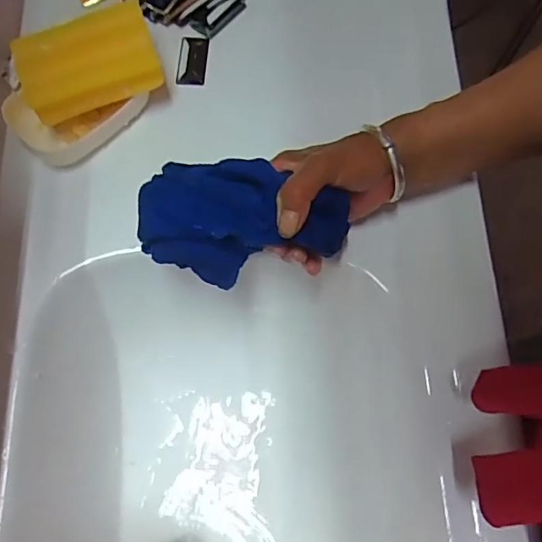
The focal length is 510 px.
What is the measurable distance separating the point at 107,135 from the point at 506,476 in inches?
15.29

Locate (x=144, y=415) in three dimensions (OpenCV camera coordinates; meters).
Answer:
(-0.118, 0.136, 0.461)

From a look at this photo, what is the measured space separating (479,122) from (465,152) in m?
0.023

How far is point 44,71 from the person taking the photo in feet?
1.291

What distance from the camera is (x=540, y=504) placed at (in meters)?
0.246

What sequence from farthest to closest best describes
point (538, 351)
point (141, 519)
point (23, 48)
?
1. point (538, 351)
2. point (141, 519)
3. point (23, 48)

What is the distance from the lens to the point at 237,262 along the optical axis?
35.0 centimetres

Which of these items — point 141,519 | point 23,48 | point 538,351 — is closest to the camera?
point 23,48

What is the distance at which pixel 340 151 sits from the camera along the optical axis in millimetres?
354

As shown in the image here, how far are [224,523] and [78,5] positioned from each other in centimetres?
51.5

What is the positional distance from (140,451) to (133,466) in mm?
16

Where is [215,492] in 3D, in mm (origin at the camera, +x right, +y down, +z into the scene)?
(-53, 209, 464)

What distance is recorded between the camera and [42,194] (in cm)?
41.8

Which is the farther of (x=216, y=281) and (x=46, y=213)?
(x=46, y=213)

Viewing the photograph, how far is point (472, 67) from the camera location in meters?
1.520

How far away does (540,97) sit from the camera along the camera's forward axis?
0.352 m

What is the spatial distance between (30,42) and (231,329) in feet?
0.937

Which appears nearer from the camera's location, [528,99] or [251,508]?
[528,99]

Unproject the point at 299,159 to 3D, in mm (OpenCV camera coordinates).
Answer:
(20, -80, 376)

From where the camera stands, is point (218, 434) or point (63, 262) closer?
point (63, 262)

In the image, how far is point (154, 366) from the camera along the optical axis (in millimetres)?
459

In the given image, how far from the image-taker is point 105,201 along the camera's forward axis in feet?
1.441

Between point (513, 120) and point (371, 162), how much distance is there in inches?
3.95
